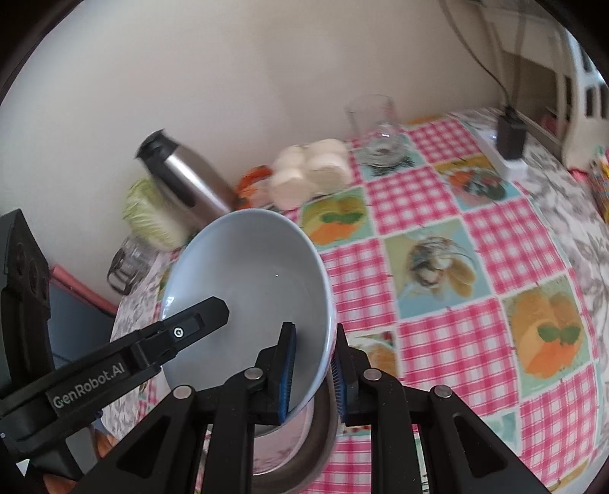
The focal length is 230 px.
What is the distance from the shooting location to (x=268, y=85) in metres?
0.39

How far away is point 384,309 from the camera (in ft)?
0.84

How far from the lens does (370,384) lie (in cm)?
7.0

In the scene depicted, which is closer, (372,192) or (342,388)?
(342,388)

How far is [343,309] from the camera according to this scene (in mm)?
279

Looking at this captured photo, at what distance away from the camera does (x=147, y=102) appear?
361 millimetres

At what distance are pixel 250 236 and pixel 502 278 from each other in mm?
265

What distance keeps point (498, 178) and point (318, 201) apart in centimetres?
31.4

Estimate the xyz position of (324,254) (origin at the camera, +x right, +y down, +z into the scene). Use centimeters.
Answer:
(2.2, -1.9, 33.5)

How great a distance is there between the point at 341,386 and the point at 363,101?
42.7 cm

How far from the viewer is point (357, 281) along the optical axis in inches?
11.38

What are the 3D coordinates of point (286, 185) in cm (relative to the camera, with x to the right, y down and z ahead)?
(-3.6, -13.7, 36.9)

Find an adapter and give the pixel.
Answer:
(510, 141)

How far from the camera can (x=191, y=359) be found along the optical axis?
12.6 cm

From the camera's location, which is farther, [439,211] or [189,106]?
[189,106]

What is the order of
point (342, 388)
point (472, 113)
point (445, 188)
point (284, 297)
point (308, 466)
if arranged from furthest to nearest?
point (472, 113), point (445, 188), point (308, 466), point (284, 297), point (342, 388)

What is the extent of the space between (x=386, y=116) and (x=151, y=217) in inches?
20.81

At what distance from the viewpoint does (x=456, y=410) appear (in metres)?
0.05
